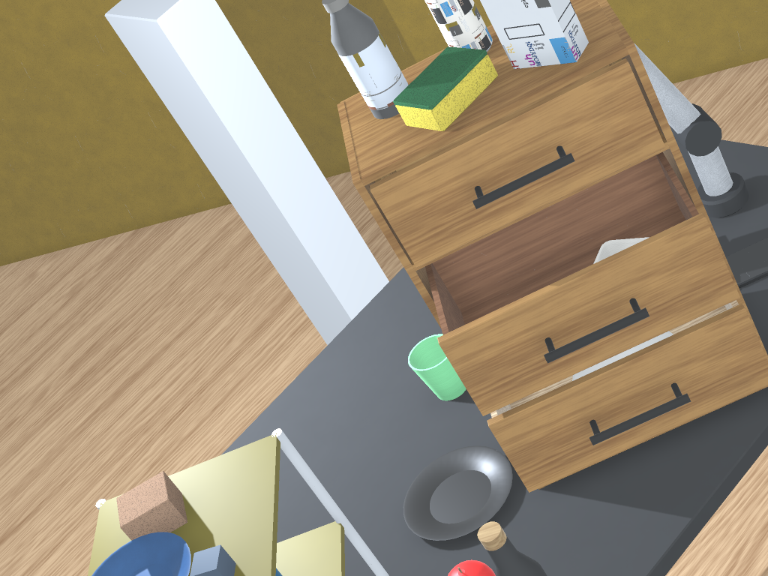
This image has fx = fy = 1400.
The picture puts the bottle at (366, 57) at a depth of 5.6 feet.
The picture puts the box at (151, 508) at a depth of 5.5 feet.
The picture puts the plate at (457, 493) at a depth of 6.7 feet.
